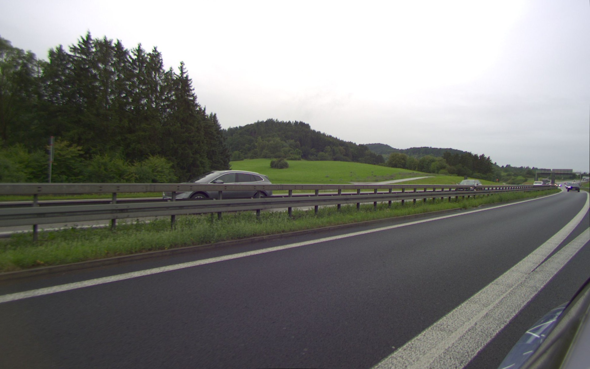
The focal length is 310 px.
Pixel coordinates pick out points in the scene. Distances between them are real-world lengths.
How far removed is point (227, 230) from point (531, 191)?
38780 mm

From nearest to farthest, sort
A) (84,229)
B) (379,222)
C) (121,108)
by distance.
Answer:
(84,229), (379,222), (121,108)

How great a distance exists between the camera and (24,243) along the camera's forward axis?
18.7ft

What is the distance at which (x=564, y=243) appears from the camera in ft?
25.4

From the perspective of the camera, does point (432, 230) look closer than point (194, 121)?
Yes

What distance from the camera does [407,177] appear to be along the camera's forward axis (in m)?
75.7

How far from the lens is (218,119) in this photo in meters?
77.2

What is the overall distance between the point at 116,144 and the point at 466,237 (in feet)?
149

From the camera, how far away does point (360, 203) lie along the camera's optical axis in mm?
14910

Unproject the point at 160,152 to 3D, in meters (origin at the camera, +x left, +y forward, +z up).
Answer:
(18.78, 44.00, 3.88)

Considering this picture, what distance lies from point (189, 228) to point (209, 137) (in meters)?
57.7

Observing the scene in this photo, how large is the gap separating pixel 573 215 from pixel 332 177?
63005 mm

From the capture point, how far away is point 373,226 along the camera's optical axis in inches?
395

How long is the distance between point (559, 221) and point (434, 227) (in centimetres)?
602

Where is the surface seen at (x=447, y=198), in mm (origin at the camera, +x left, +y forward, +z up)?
(-9665, 18791, -1037)

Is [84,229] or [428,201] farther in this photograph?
[428,201]

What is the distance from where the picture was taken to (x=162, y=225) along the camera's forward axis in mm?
8246

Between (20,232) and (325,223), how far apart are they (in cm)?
773

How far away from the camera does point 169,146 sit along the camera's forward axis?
1737 inches

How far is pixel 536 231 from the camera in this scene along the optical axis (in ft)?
30.9

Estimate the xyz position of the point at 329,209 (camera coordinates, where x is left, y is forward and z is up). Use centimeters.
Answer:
(-167, 1313, -117)

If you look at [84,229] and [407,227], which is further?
[407,227]

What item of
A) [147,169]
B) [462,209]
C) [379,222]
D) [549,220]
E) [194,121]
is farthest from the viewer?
[194,121]
